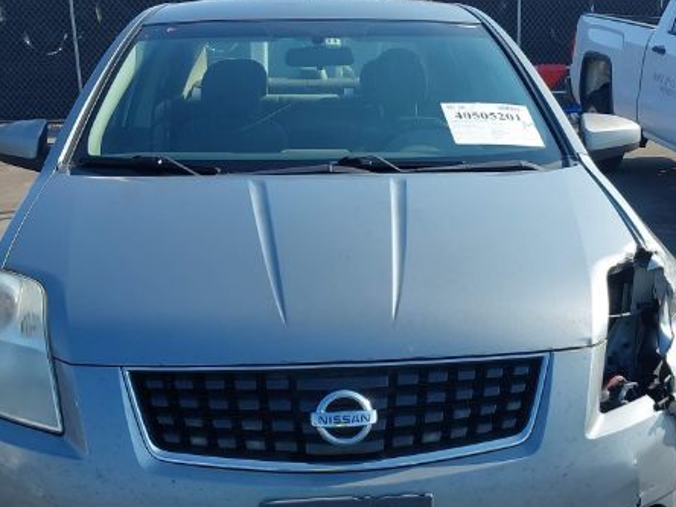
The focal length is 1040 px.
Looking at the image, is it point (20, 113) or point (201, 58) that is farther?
point (20, 113)

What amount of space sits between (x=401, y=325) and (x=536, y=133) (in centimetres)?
148

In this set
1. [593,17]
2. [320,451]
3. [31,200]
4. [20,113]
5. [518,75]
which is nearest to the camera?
[320,451]

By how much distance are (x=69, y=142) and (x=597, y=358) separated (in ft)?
6.77

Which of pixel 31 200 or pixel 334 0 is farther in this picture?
pixel 334 0

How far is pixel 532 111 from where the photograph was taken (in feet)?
12.6

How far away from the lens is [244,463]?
2371mm

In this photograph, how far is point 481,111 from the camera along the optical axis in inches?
151

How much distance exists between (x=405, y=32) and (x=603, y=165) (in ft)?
22.6

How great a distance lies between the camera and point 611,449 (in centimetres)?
244

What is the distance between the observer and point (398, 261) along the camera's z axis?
2766 millimetres

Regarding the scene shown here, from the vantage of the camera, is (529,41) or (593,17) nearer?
(593,17)

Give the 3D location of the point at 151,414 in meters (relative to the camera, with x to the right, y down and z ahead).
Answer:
(-0.44, 0.38, 2.44)

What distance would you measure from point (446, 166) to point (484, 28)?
45.8 inches

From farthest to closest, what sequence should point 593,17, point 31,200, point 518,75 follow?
point 593,17, point 518,75, point 31,200

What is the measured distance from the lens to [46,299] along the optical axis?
2.71m

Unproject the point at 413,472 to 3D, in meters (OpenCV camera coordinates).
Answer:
(0.17, 0.50, 2.35)

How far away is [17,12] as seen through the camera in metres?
14.3

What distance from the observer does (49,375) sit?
254cm

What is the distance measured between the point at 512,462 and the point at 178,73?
230 cm

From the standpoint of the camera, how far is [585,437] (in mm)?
2423

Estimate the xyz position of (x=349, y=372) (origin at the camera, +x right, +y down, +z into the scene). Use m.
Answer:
(0.03, 0.28, 2.43)

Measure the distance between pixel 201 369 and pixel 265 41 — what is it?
2.08 meters
